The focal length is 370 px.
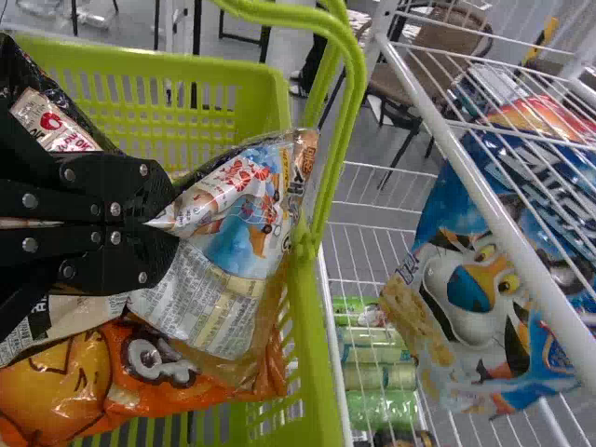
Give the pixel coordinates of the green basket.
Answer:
(317, 373)

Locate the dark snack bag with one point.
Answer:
[37, 73]

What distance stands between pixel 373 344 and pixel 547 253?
39.5 centimetres

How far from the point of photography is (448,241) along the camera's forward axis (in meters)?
0.406

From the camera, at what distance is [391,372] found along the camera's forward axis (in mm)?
653

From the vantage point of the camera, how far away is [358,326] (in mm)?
708

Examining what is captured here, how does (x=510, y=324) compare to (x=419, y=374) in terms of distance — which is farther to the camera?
(x=419, y=374)

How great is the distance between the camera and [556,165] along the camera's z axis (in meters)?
0.341

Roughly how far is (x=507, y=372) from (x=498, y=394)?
0.166ft

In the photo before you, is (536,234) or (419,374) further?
(419,374)

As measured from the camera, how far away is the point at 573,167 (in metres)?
0.332

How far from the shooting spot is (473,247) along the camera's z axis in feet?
1.254

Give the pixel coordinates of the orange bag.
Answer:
(178, 377)

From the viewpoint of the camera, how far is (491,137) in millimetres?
380

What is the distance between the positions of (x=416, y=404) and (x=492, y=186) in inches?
17.30

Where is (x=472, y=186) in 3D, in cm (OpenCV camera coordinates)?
(9.7, -2.0, 20.8)

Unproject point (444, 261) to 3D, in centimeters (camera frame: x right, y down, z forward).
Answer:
(15.6, 4.4, 40.2)

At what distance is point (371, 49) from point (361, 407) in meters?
0.545

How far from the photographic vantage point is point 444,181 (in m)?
0.424
